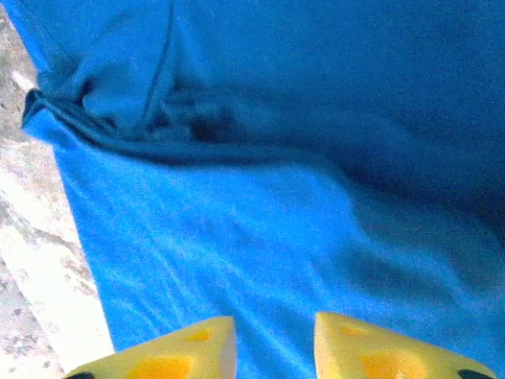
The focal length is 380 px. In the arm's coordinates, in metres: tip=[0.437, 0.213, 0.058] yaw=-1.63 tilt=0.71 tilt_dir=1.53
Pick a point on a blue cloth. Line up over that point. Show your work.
Blue cloth: pixel (299, 228)
Spot straight below the gripper: (335, 276)
Error right in the picture ≈ -0.011 m
Error up in the picture ≈ 0.014 m
Picture right, in the arm's axes = (cos(yaw), sin(yaw)) = (cos(-1.63), sin(-1.63)) = (-0.059, -0.998)
Picture up, in the arm's axes = (-sin(yaw), cos(yaw)) = (0.998, -0.059)
Move = error right × picture right + error up × picture up = -0.011 × (-0.059, -0.998) + 0.014 × (0.998, -0.059) = (0.015, 0.010) m
Goal = tip + move = (0.437, 0.213) + (0.015, 0.010) = (0.452, 0.223) m
Distance to move = √(0.015² + 0.010²) = 0.018 m
Lined up before moving (within 0.02 m)? 0.018 < 0.02, so yes
